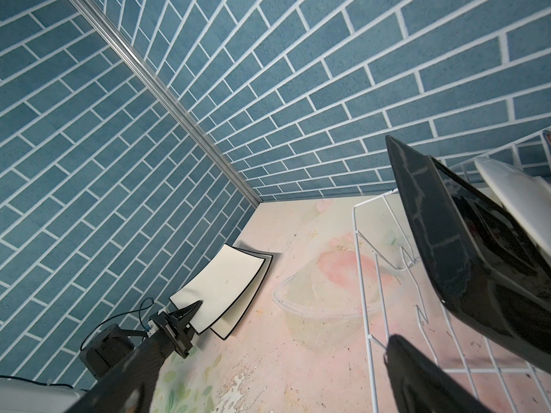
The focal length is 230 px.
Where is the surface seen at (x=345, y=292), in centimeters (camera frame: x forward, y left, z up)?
(43.3, -12.9, -15.0)

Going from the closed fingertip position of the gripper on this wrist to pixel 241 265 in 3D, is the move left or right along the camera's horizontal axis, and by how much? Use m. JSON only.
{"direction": "left", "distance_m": 0.086}

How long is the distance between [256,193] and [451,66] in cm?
68.0

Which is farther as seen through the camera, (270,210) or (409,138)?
(270,210)

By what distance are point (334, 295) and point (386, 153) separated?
0.290 m

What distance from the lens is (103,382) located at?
6.9 cm

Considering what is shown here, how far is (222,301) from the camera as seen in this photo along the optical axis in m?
0.545

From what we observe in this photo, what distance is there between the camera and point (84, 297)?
0.588m

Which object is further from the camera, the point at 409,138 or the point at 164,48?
the point at 164,48

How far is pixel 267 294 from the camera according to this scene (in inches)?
21.71

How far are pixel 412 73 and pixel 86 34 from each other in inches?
31.40

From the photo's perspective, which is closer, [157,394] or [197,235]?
[157,394]

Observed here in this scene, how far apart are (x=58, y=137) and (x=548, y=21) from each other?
89.6 centimetres

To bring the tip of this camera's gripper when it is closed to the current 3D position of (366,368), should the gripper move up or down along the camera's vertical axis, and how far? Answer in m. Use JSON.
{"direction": "down", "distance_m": 0.164}

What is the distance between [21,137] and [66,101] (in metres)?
0.129

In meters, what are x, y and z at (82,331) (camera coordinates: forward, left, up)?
(0.582, 0.506, -0.308)

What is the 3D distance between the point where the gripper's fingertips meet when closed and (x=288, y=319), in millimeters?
410

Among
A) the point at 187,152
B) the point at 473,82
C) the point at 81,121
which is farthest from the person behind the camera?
the point at 187,152

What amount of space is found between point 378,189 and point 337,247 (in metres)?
0.179

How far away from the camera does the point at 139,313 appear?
2.195 ft

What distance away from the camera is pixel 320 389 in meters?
0.349

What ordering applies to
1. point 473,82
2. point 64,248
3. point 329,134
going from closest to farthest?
point 473,82, point 329,134, point 64,248

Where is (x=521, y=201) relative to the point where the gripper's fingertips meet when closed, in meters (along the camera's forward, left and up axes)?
(0.096, -0.196, 0.058)

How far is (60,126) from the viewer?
1.903 ft

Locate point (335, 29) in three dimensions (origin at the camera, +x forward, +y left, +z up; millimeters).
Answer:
(379, -93, 260)

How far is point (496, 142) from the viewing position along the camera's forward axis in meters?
0.378

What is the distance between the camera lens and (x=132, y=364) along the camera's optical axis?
0.077 metres
